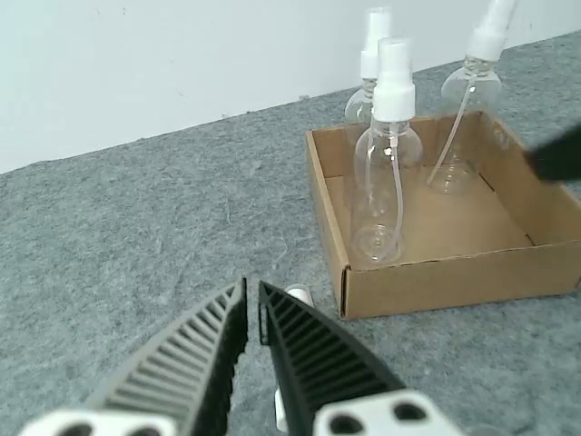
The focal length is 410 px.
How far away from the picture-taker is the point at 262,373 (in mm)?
219

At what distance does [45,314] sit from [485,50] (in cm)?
32.4

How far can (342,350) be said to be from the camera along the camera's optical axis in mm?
97

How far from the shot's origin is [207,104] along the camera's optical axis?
0.420 meters

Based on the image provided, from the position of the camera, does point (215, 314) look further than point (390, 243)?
No

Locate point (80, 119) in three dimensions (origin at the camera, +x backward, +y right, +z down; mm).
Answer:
(-392, -200, -98)

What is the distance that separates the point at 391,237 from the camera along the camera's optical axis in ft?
0.905

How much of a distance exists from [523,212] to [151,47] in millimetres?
337

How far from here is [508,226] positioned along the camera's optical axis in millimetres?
281

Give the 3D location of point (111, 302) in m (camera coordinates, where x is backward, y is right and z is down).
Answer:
(-0.266, -0.115, 0.052)

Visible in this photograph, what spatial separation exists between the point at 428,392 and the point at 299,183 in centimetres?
18.2

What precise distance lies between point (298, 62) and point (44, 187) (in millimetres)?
271

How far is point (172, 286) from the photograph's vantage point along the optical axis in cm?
27.0

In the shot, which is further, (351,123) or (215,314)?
(351,123)

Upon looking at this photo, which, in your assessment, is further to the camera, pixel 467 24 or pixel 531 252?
pixel 467 24

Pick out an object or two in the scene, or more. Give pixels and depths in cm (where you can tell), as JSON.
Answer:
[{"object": "clear bottles", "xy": [386, 173]}, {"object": "cardboard box", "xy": [436, 282], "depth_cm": 21.6}]

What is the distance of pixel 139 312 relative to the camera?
0.258 meters

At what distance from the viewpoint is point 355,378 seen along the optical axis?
88 mm
